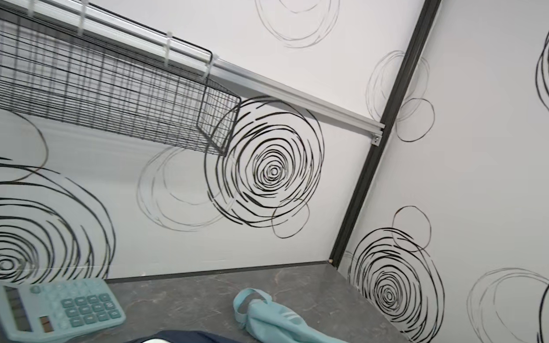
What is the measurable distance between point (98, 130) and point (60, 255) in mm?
227

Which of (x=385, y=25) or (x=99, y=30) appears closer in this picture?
(x=99, y=30)

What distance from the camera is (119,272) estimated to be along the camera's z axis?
644mm

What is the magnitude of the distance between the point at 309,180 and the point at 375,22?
0.409 meters

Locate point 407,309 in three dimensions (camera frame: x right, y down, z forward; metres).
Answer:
(0.358, 0.346, 0.722)

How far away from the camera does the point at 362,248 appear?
88.0 cm

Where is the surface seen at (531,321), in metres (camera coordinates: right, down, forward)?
(0.509, 0.277, 0.498)

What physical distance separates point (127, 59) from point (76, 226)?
0.978 ft

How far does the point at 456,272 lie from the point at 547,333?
19.1 cm

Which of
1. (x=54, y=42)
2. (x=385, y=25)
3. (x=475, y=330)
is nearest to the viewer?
(x=54, y=42)

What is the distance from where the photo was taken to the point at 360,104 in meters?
0.799

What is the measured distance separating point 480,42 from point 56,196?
3.057 feet

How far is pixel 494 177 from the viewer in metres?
0.596

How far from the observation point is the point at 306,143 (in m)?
0.762

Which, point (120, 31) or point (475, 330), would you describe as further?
point (475, 330)

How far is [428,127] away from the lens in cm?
75.2

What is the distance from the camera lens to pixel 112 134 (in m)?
0.574

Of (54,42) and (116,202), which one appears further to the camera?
(116,202)

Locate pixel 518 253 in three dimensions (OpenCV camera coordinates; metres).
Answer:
(0.507, 0.159, 0.536)

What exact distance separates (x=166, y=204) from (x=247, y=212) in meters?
0.189

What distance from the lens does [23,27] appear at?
45.0cm

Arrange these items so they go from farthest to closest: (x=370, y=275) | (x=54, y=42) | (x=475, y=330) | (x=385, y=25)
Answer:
(x=370, y=275) → (x=385, y=25) → (x=475, y=330) → (x=54, y=42)

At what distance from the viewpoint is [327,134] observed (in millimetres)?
783
